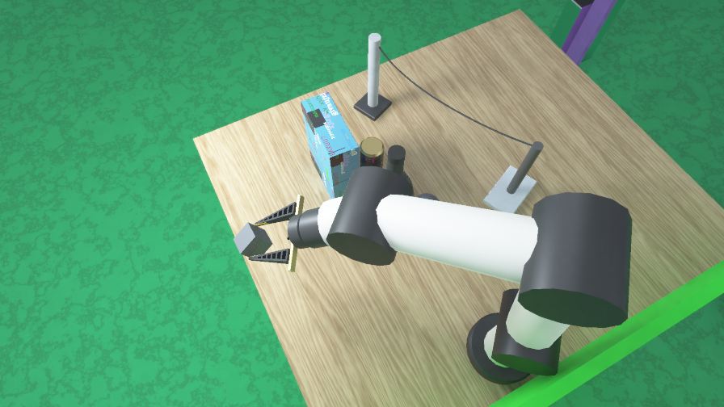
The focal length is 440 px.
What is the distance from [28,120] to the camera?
2.304 meters

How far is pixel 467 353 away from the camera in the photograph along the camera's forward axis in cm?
87.7

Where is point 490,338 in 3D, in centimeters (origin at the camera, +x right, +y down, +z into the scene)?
(23.8, 25.0, 81.2)

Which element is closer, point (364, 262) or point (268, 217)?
point (364, 262)

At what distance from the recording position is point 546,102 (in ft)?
3.862

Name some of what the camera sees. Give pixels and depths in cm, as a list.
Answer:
- box [330, 143]: 85.6 cm
- block [252, 241]: 75.2 cm

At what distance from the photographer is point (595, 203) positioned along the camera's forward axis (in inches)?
17.61

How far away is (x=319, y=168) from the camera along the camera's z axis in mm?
1024

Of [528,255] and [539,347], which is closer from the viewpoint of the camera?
[528,255]

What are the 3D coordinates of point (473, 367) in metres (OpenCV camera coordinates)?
(0.219, 0.320, 0.861)

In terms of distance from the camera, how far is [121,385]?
170.9 cm

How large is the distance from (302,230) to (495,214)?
29.8cm

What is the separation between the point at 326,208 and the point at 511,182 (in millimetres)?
530

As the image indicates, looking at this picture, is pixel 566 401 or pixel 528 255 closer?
pixel 528 255

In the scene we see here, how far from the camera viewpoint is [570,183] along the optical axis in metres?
1.062

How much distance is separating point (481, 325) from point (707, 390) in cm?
145.1

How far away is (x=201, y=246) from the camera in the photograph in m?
1.976

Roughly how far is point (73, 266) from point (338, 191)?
62.26 inches
